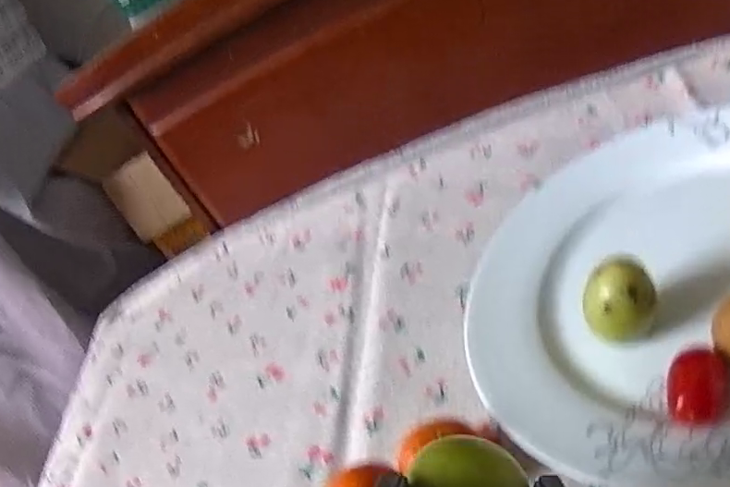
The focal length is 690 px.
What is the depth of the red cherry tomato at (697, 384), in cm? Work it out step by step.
Actual size ≈ 2.5 cm
Edge pixels: (697, 348), (697, 424)
Apparent size = 424 − 348 = 76 px
Distance from the camera = focal length × actual size / apparent size = 690 × 2.5 / 76 = 22.7 cm
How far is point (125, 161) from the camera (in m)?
0.60
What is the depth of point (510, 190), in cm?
36.2
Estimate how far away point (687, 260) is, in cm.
27.1
